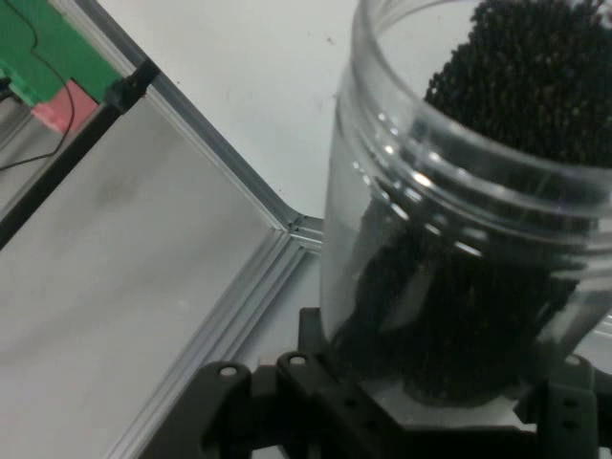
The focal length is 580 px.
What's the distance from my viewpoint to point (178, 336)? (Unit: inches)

48.2 inches.

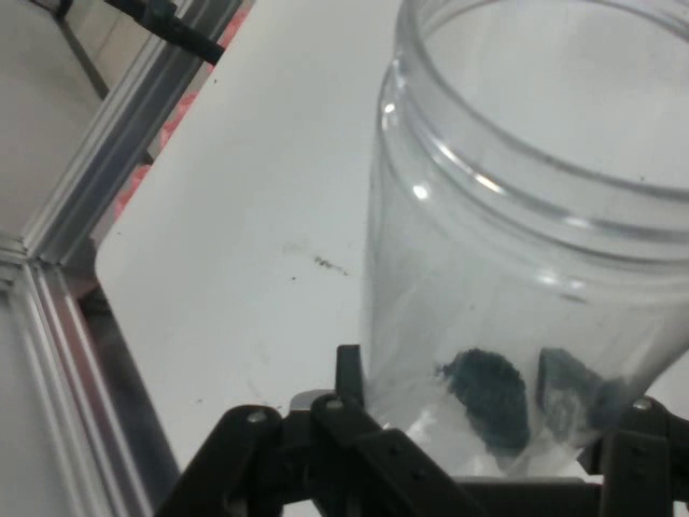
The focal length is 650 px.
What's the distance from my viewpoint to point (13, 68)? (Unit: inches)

67.6 inches.

